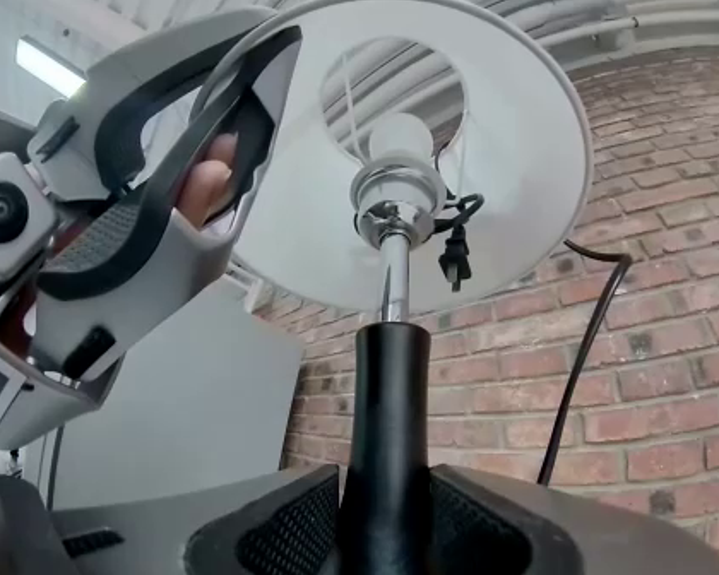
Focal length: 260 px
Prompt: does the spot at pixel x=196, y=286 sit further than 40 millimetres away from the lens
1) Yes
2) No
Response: 1

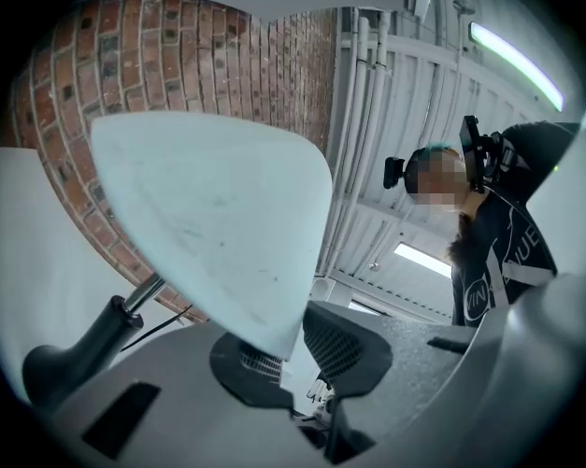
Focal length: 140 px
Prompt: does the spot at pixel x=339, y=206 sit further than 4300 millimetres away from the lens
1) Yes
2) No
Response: 2

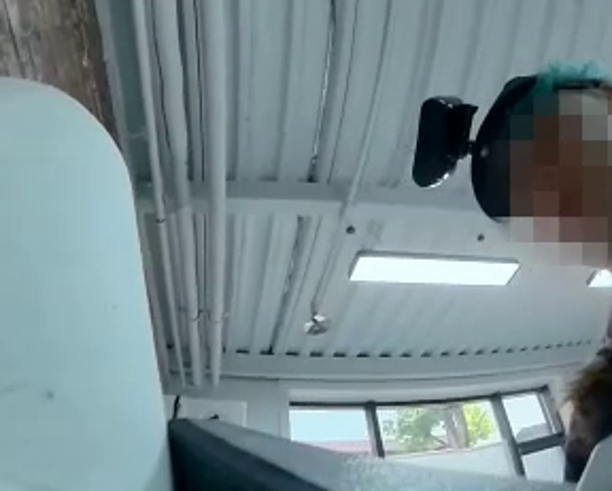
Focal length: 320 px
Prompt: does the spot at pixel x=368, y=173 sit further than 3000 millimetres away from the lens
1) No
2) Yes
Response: 1

